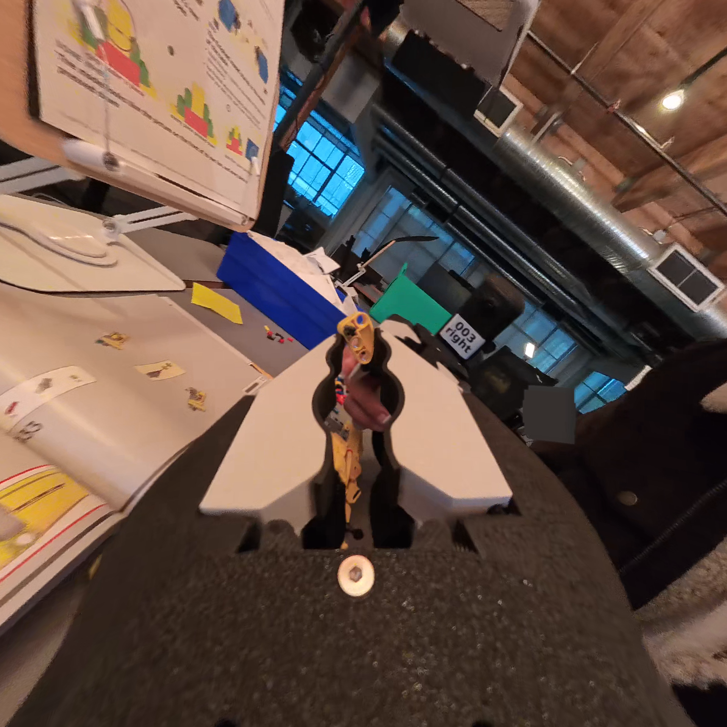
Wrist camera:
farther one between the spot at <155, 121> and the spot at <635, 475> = spot at <635, 475>
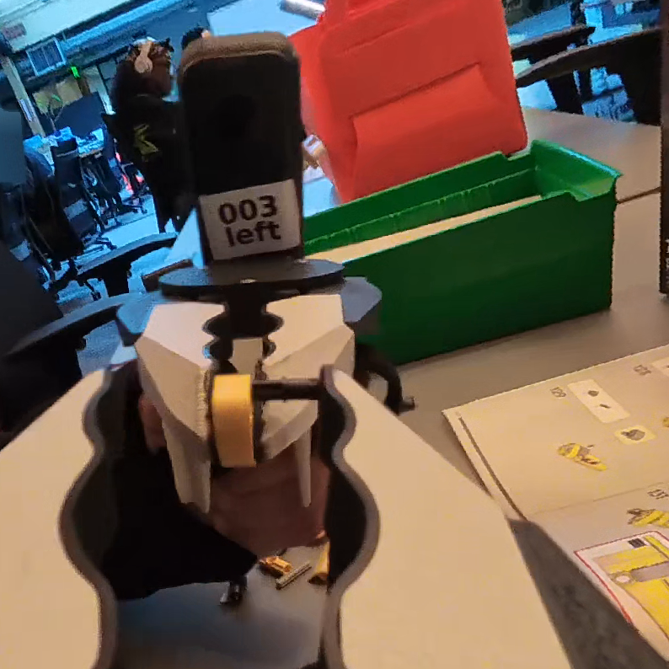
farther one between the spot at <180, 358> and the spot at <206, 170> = spot at <206, 170>
